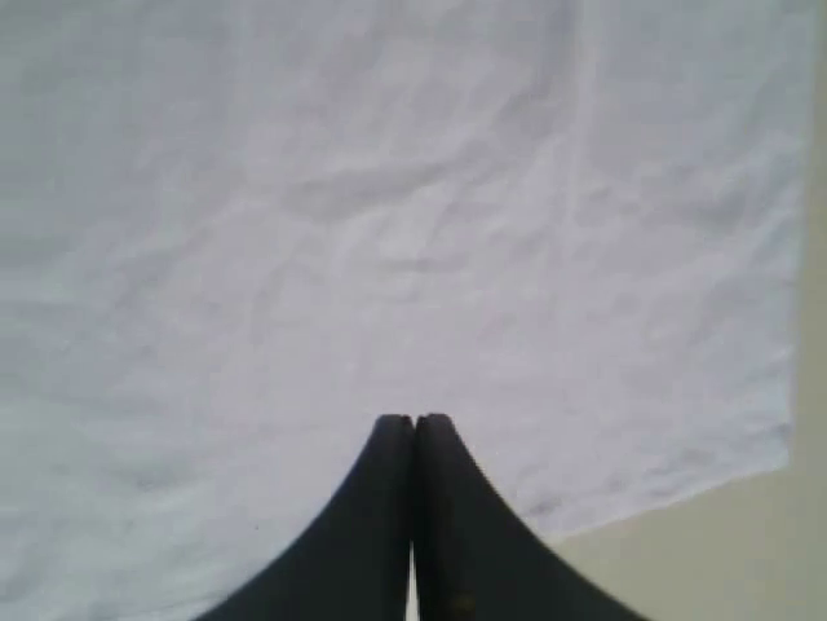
Please give the three-axis offset from the jaws to the hem at x=671, y=479. Answer in millimeters.
=> 129 millimeters right, then 125 millimeters down, then 157 millimeters forward
